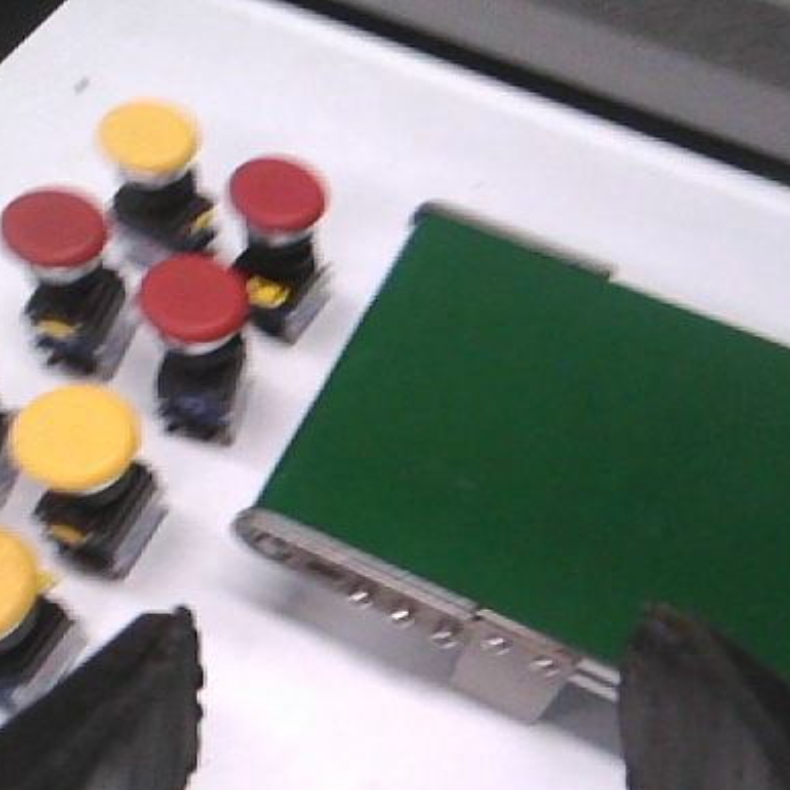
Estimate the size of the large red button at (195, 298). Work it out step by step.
True span ≈ 3.5 cm
Endpoints: (143, 307), (244, 291)
Span in pixels = √((244 - 143)² + (307 - 291)²) = 102 px
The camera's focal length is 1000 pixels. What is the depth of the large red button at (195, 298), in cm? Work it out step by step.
Distance = focal length × true span / span in pixels = 1000 × 3.5 / 102 = 34.3 cm
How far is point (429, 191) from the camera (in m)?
0.49
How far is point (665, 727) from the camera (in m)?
0.11
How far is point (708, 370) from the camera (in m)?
0.36
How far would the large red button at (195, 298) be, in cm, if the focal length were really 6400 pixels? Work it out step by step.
Distance = focal length × true span / span in pixels = 6400 × 3.5 / 102 = 219.6 cm
